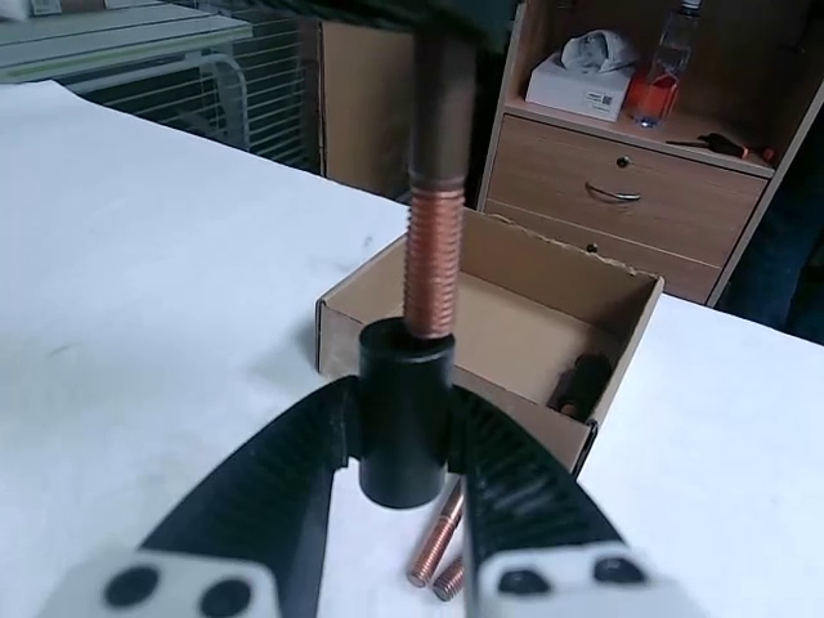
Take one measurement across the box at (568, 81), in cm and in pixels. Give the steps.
Physical size ≈ 18.4 cm
Edge pixels: (531, 73), (625, 95)
Apparent size = √((625 - 531)² + (95 - 73)²) = 97 px
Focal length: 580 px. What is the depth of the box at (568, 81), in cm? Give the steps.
Distance from the camera = focal length × physical size / apparent size = 580 × 18.4 / 97 = 110.0 cm
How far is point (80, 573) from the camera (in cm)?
7.5
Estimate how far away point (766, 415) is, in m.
0.35
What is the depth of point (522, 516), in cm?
9.1
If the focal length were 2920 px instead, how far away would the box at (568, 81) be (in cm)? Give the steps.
Distance from the camera = focal length × physical size / apparent size = 2920 × 18.4 / 97 = 553.9 cm
